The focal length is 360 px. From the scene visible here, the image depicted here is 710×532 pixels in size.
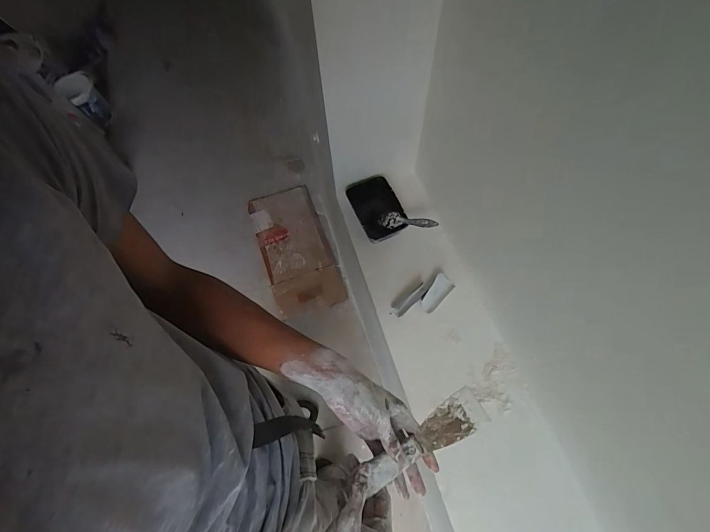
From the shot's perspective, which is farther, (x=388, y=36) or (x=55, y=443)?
(x=388, y=36)

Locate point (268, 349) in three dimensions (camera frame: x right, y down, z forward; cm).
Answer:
(-10.7, 10.3, 44.5)

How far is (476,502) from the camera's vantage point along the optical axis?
0.763 m

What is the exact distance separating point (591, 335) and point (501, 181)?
1.410 feet

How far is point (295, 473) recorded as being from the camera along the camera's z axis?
0.437m

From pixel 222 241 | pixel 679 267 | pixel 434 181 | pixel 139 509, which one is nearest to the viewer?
pixel 139 509

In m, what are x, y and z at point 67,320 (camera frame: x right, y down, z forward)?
(-0.155, 0.029, 0.194)

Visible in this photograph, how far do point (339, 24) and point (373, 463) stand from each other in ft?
2.276

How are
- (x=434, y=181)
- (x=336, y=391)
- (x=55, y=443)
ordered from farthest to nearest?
(x=434, y=181)
(x=336, y=391)
(x=55, y=443)

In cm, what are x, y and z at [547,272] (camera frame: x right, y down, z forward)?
(46.7, 1.6, 87.5)

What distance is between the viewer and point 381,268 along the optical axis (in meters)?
0.950

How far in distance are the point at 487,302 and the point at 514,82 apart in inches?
19.46

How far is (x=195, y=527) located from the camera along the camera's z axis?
318 millimetres

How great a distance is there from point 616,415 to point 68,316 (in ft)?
3.310

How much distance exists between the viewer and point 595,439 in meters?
0.808

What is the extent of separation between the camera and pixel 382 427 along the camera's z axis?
0.424 m

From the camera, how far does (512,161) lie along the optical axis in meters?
0.874

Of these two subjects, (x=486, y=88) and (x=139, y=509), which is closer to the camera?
(x=139, y=509)

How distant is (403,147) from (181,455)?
85.8 centimetres

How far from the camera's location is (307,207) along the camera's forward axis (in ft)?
5.630

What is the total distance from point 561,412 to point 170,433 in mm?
869

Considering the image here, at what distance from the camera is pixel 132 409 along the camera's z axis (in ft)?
0.756

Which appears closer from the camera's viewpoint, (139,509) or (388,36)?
(139,509)
